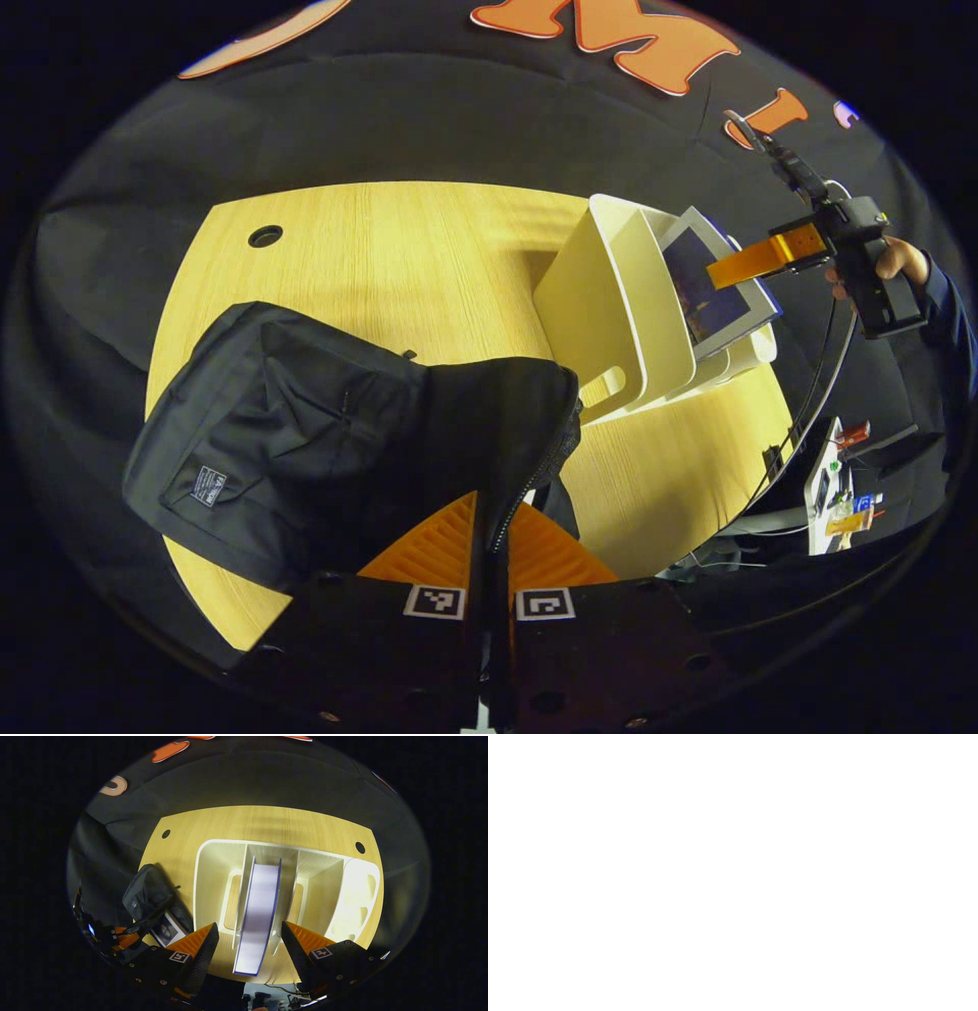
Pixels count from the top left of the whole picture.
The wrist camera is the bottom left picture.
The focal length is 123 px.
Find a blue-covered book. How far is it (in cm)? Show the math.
Position in the image: (259, 907)
Edge pixels: (244, 913), (273, 919)
Span in pixels = sqrt((273 - 244)^2 + (919 - 913)^2) = 30 px
Real span ≈ 2.9 cm
Distance from the camera = focal length * real span / span in pixels = 123 * 2.9 / 30 = 11.9 cm
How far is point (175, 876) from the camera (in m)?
0.412
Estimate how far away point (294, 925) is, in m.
0.124
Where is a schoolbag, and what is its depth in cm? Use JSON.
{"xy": [147, 892], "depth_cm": 34.5}
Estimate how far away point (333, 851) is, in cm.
31.8
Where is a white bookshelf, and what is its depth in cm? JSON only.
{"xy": [214, 888], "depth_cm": 28.1}
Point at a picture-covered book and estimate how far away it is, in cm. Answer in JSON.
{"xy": [166, 931], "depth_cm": 33.2}
